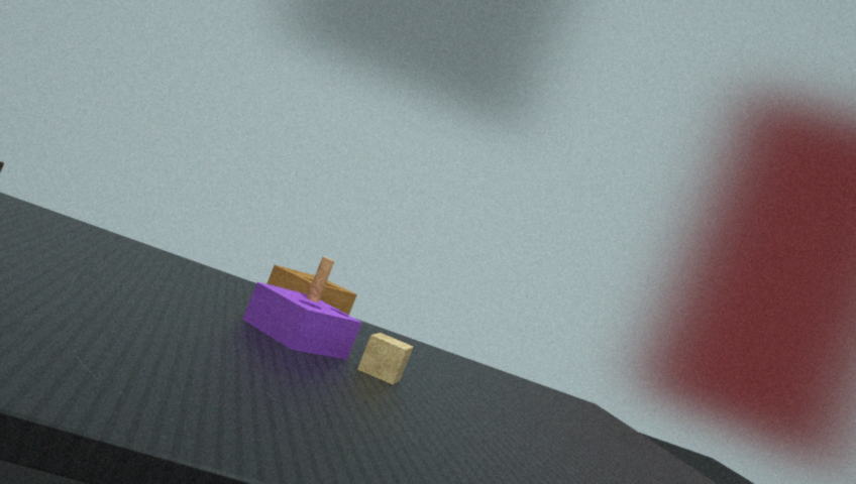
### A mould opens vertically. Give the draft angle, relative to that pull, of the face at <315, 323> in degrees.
About 0 deg.

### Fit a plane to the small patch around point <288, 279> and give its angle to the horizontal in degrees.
About 89 deg.

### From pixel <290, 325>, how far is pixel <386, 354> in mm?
About 125 mm.

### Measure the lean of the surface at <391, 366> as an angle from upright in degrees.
About 0 deg.

